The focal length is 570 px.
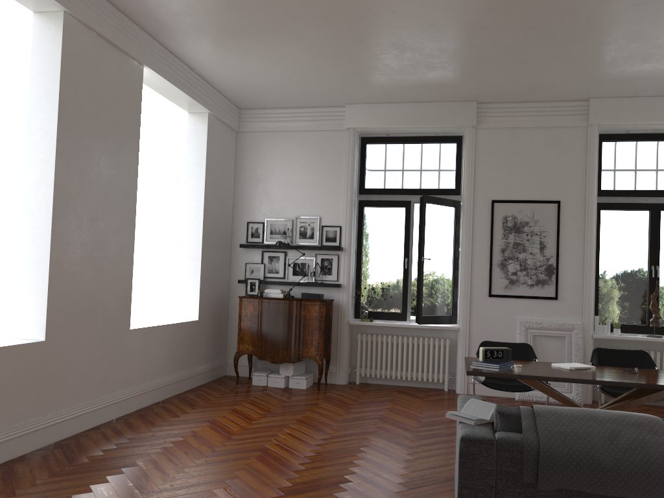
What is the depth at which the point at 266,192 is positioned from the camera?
8547mm

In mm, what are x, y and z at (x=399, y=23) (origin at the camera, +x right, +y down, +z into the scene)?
(659, -2315, 5594)

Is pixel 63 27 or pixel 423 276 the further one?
pixel 423 276

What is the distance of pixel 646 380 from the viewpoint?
15.5ft

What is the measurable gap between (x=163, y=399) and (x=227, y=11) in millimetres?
4295

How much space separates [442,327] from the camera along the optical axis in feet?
25.9

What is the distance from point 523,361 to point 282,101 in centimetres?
489

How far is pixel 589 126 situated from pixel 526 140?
805 mm

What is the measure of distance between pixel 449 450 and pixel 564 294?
11.3ft

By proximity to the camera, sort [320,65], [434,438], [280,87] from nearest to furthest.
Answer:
[434,438], [320,65], [280,87]

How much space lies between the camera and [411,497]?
3.96 m

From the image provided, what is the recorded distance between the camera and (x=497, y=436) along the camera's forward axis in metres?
3.21

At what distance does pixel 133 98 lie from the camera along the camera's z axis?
5928 millimetres

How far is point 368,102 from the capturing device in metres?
8.10

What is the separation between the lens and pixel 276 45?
20.5 ft

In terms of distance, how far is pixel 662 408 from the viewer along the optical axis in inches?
290

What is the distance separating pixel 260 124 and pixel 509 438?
21.4 feet

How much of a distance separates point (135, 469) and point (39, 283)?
1.74 metres

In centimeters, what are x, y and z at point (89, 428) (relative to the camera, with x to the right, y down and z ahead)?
(-226, 155, 535)

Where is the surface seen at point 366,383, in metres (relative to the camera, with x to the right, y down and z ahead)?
(0.49, 1.77, 8.34)

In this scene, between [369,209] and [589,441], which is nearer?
[589,441]

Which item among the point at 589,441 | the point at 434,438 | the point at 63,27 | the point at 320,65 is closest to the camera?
the point at 589,441

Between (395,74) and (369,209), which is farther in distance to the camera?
(369,209)
